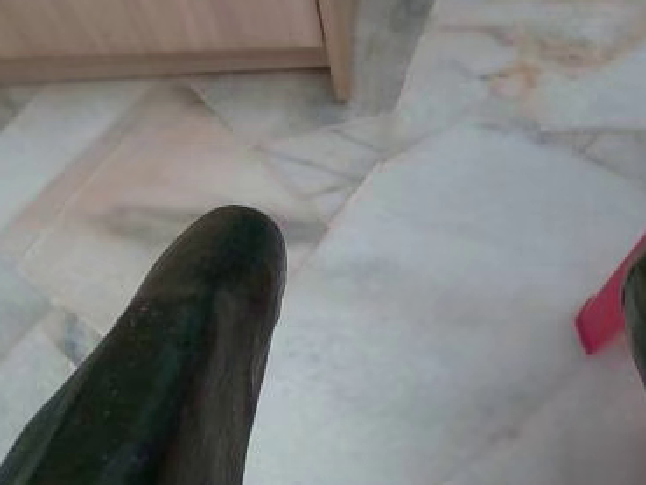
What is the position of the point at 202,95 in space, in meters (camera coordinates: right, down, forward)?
(-0.148, -0.182, 0.905)

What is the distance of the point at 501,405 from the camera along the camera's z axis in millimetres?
647

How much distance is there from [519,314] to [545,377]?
0.07m

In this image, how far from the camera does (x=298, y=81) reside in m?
0.90

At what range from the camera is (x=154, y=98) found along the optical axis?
0.91 m

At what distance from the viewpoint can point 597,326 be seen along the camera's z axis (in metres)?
0.63

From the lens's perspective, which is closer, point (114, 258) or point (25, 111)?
point (114, 258)

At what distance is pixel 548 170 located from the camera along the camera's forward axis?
783 mm

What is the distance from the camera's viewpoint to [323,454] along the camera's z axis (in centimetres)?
64.8

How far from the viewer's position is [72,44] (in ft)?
2.68

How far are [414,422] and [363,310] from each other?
0.413ft

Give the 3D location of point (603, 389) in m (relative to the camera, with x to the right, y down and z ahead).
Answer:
(0.260, 0.138, 0.640)

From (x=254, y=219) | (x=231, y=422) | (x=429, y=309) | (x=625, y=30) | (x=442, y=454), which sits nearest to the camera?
(x=231, y=422)

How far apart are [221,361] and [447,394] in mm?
613

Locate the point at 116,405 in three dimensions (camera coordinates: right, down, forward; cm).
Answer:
(-1.7, 1.4, 6.3)

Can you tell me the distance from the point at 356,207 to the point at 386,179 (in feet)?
0.16

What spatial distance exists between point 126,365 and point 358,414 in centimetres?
61.7

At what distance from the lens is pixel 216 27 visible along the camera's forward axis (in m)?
0.78

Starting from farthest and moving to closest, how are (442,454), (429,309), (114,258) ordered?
(114,258) > (429,309) > (442,454)

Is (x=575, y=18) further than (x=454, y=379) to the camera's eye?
Yes

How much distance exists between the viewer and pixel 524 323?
688 mm

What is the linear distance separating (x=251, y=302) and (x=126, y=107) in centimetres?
86.9
